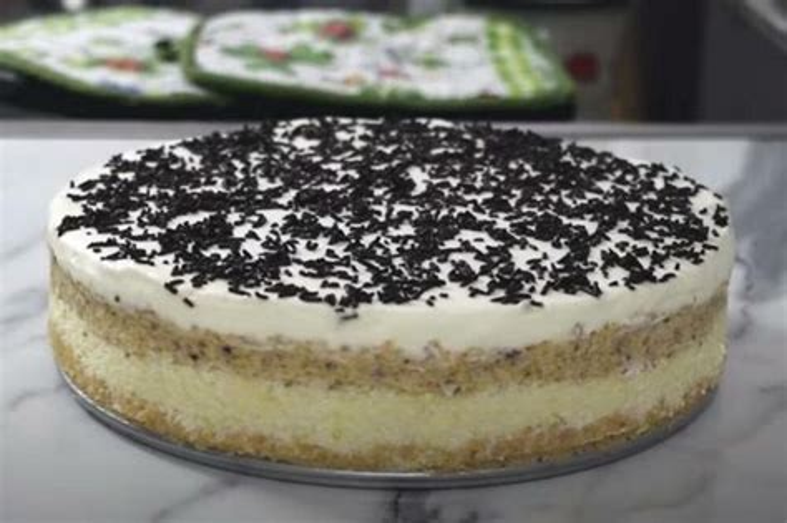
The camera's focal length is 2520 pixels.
lens-to-yellow custard layer at (x=384, y=407) distance: 88.5 centimeters
depth at the silver cake plate at (x=381, y=479): 88.4 centimeters
distance camera to the cake at (x=387, y=293): 88.6 centimeters
shallower of pixel (x=351, y=344) and pixel (x=30, y=259): pixel (x=351, y=344)
viewer distance to pixel (x=259, y=397): 89.3 centimeters
